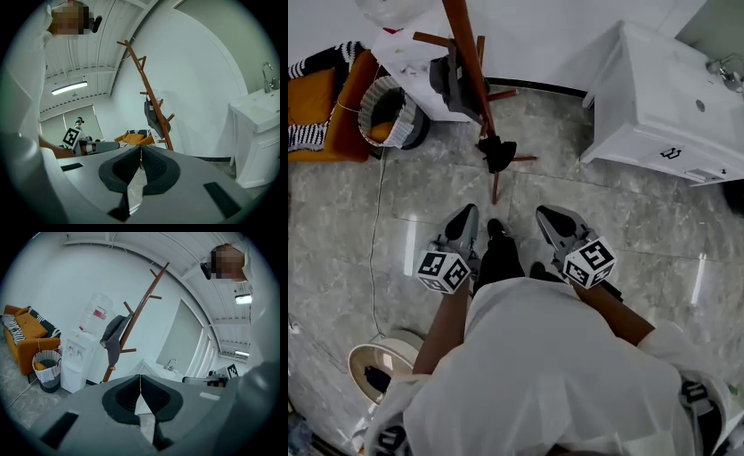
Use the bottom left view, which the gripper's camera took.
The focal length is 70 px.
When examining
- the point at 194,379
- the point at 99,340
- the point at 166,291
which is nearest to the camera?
the point at 194,379

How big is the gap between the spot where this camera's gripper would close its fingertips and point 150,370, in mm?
776

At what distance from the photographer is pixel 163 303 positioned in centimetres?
108.7

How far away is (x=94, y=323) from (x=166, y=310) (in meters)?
1.184

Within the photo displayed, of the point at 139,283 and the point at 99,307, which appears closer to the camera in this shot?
the point at 99,307

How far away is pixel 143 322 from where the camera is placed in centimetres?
100.2

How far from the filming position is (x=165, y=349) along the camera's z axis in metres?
1.289

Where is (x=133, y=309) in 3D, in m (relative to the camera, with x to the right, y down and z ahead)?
(-0.110, -0.518, 0.950)

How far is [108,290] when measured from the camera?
79.6 cm

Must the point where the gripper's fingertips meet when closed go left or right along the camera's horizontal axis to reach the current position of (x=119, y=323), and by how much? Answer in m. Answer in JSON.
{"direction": "left", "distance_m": 0.116}

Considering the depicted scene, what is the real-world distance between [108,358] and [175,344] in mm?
1445

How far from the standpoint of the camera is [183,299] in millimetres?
1343

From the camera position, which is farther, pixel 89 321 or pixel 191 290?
pixel 191 290

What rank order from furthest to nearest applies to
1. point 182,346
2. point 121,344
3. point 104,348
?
point 182,346, point 121,344, point 104,348

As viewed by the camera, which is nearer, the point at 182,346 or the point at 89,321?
the point at 89,321

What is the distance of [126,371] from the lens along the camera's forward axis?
3.314 feet

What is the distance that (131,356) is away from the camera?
1006mm

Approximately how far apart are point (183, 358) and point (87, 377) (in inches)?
84.49

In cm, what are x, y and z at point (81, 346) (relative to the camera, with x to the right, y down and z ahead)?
(-58.4, 3.2, 52.3)

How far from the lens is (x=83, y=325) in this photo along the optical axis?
1.839 ft

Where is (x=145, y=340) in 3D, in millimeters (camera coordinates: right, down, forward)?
(74, -40, 1043)

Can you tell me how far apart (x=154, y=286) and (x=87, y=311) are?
0.673 metres

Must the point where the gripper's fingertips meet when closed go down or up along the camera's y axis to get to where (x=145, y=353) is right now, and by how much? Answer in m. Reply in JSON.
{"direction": "down", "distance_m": 0.122}

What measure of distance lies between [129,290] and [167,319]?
2.759 ft

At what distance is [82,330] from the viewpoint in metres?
0.562

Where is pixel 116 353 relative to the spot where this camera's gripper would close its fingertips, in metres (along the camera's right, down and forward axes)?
(-0.117, -0.004, 0.187)

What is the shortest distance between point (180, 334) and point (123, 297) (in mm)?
1396
